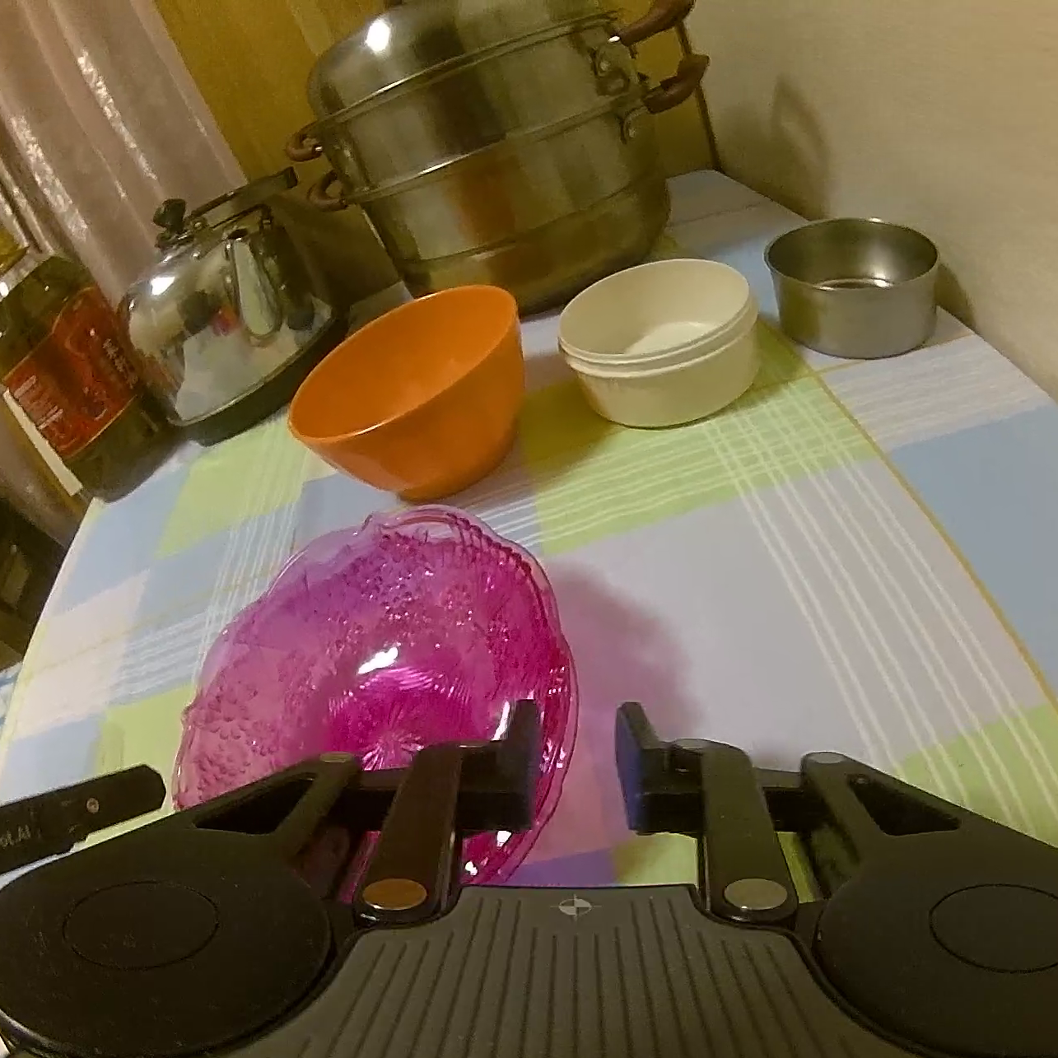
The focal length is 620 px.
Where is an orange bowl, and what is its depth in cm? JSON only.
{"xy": [440, 399], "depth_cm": 28.8}
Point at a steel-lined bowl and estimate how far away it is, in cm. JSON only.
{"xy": [824, 272], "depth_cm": 36.3}
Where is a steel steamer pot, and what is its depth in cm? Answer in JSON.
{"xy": [491, 135], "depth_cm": 35.2}
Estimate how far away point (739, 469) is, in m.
0.298
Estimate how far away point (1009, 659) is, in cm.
18.8
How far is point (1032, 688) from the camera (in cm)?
17.7
